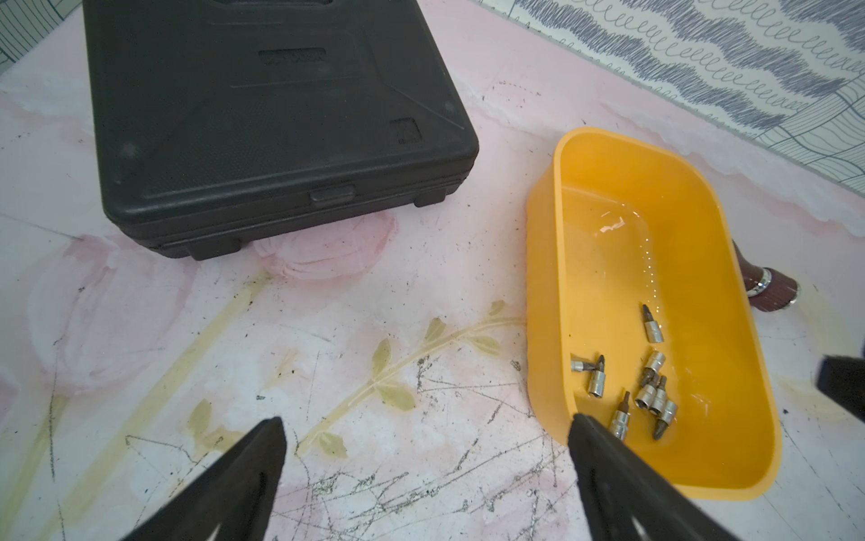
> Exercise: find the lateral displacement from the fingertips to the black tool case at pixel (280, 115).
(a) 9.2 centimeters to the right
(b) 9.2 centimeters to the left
b
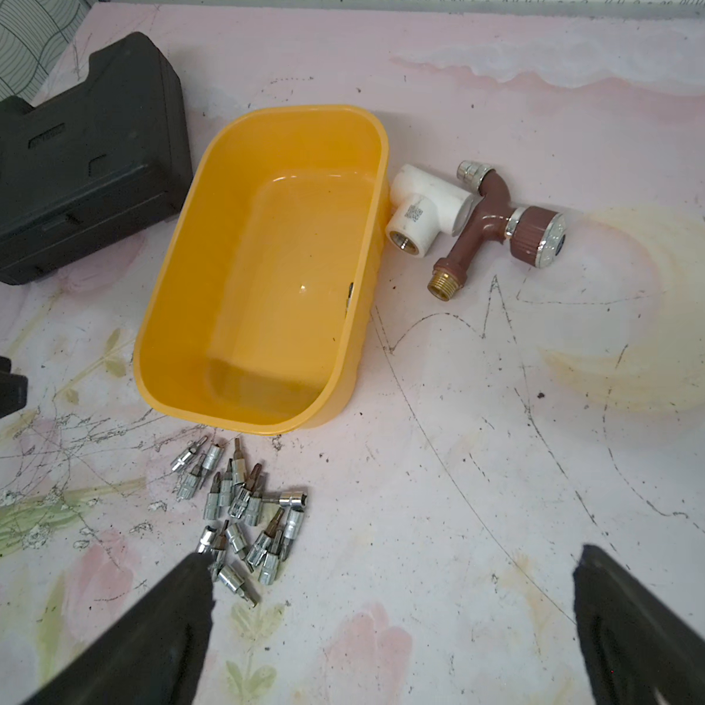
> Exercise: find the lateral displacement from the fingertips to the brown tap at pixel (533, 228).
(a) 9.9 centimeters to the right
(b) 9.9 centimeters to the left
a
